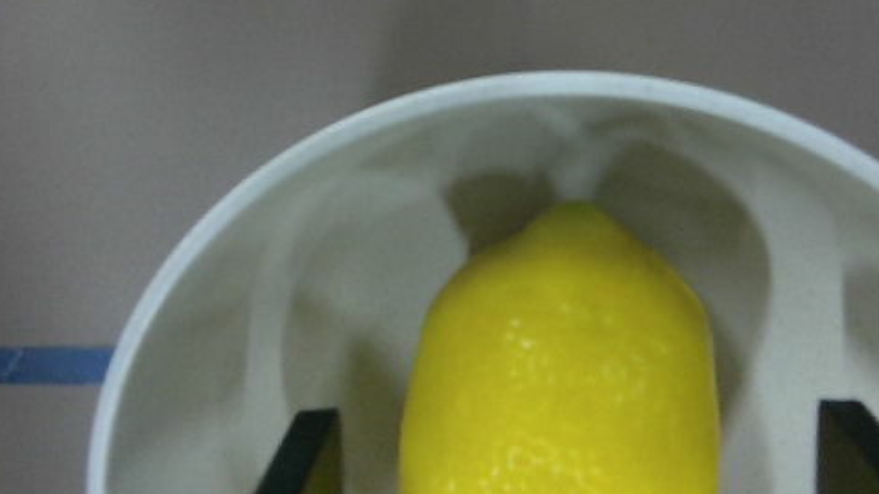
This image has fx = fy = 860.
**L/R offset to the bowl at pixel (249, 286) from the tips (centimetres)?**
Left: 5.9 cm.

